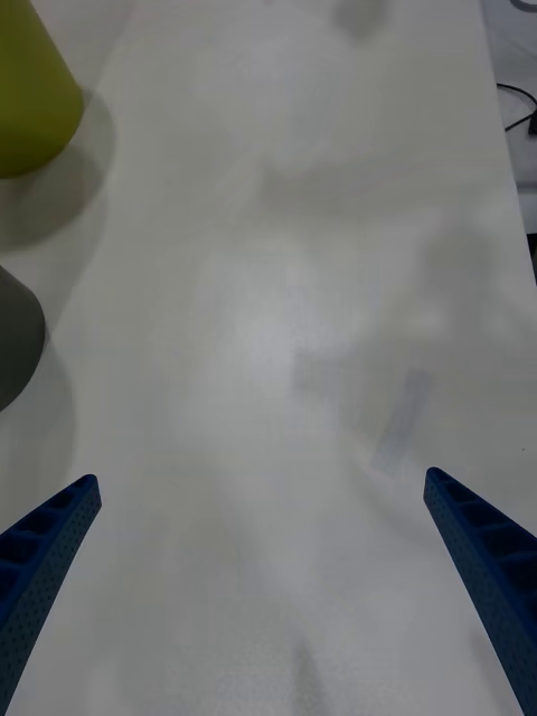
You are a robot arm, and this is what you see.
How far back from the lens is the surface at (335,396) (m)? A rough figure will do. The camera is 0.35 m from the surface at (335,396).
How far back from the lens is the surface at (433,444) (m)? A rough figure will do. The camera is 0.32 m from the surface at (433,444).
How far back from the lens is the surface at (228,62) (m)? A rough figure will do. The camera is 0.48 m from the surface at (228,62).
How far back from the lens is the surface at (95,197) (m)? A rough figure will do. The camera is 0.47 m from the surface at (95,197).
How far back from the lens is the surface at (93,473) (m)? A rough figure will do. The camera is 0.37 m from the surface at (93,473).
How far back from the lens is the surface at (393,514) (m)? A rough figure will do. The camera is 0.31 m from the surface at (393,514).
